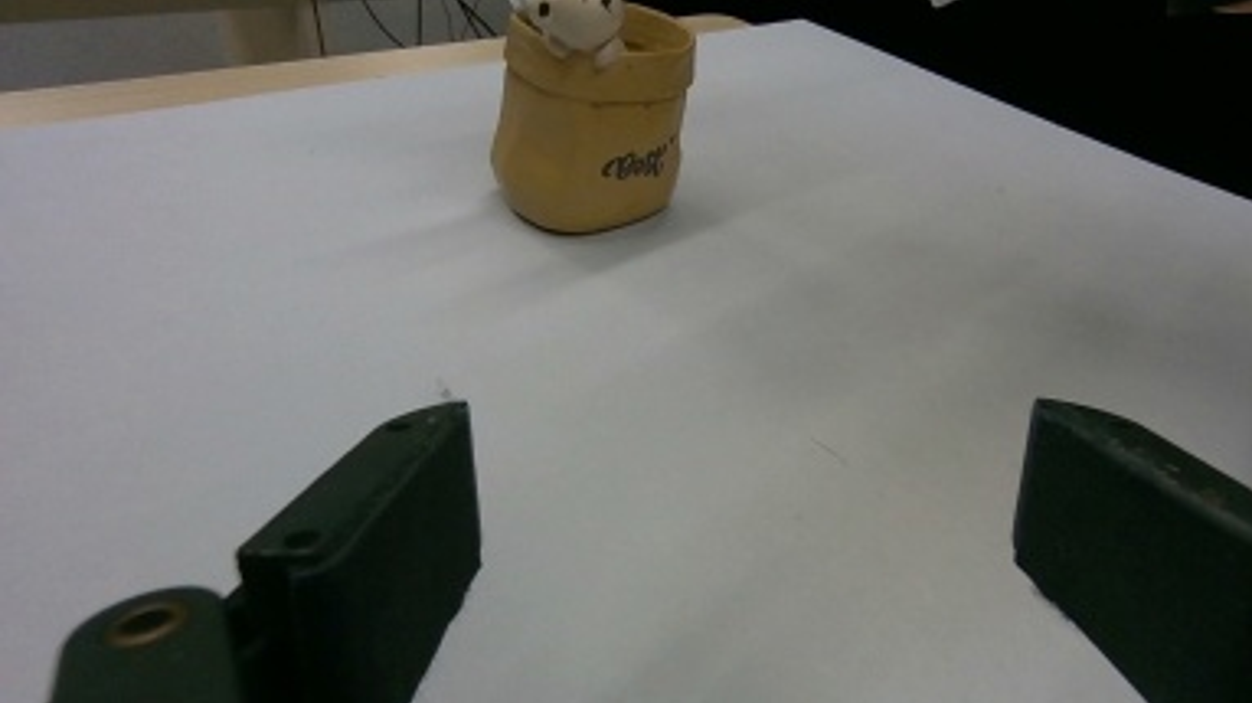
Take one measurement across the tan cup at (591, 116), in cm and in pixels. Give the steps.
Actual size ≈ 7.2 cm
Endpoints: (504, 106), (679, 128)
Size in pixels = √((679 − 504)² + (128 − 106)²) = 176 px
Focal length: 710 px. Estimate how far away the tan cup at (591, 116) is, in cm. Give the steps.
Distance = focal length × actual size ÷ size in pixels = 710 × 7.2 ÷ 176 = 29.0 cm
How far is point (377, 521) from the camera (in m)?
0.070
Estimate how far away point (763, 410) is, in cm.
24.4
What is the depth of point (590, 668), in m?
0.167
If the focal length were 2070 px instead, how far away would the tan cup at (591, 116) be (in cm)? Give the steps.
Distance = focal length × actual size ÷ size in pixels = 2070 × 7.2 ÷ 176 = 84.7 cm
